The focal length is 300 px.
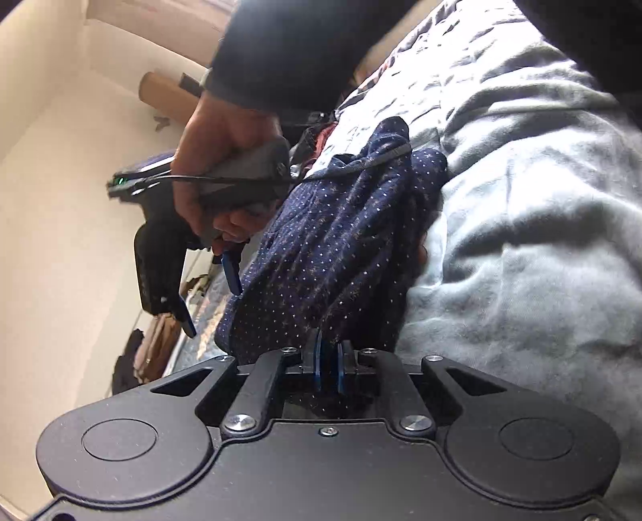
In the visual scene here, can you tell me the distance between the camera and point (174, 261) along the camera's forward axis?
23.0cm

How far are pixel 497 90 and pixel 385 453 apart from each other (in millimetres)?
224

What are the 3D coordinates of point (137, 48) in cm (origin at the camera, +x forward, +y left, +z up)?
(136.9, 135.6, 153.6)

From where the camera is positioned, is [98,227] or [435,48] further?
[98,227]

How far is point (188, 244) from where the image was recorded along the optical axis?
0.233 meters

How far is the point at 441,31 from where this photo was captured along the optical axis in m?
0.397

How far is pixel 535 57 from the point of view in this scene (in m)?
0.142

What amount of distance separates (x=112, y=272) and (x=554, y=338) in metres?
1.996

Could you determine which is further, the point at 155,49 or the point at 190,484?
the point at 155,49

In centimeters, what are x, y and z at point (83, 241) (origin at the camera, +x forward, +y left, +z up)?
(143.8, 156.5, 15.1)

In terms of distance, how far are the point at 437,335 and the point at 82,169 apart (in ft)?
7.706

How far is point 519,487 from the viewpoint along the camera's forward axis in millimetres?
35

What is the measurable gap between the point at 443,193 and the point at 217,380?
17.5 cm

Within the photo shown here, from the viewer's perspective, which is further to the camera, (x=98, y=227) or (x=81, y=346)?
(x=98, y=227)

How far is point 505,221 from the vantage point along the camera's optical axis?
0.416ft

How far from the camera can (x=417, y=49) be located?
1.550 ft

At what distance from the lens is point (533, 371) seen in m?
0.081
